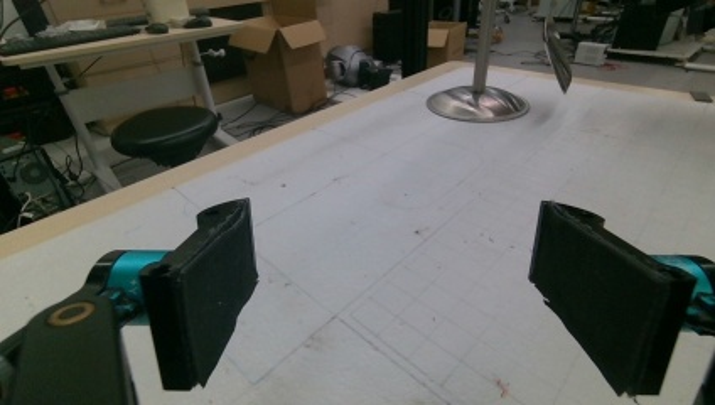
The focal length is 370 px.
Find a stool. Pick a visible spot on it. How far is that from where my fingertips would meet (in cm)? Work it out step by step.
Where the fingertips would meet: at (388, 227), depth ≈ 11.4 cm
Stool: at (164, 134), depth ≈ 106.0 cm
Forward = object depth - fingertip depth = 106.0 - 11.4 = 94.6 cm
Right of the fingertips ≈ -57.2 cm
Down from the fingertips ≈ -20.7 cm
Total distance = sqrt(forward^2 + right^2 + down^2) = sqrt(94.6^2 + (-57.2)^2 + (-20.7)^2) = 112.5 cm
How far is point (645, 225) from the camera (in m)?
0.302
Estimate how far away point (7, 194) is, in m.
1.243
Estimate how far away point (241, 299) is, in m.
0.088
